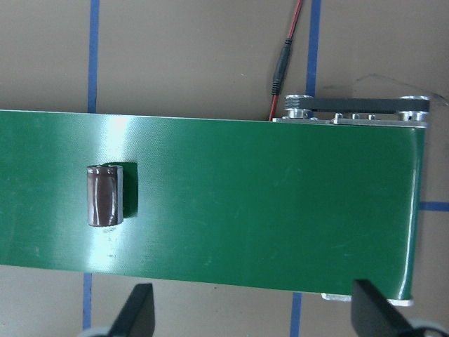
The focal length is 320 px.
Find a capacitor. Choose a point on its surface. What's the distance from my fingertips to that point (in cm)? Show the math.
Where the fingertips would meet: at (250, 288), depth ≈ 16.0 cm
Capacitor: at (105, 178), depth ≈ 28.4 cm
Ahead = object depth − fingertip depth = 28.4 − 16.0 = 12.4 cm
Right of the fingertips ≈ -11.8 cm
Down from the fingertips ≈ -4.9 cm
Total distance = √(ahead² + right² + down²) = √(12.4² + (-11.8)² + (-4.9)²) = 17.8 cm
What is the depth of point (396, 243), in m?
0.28
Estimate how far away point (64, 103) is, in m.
0.36
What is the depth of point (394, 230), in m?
0.28
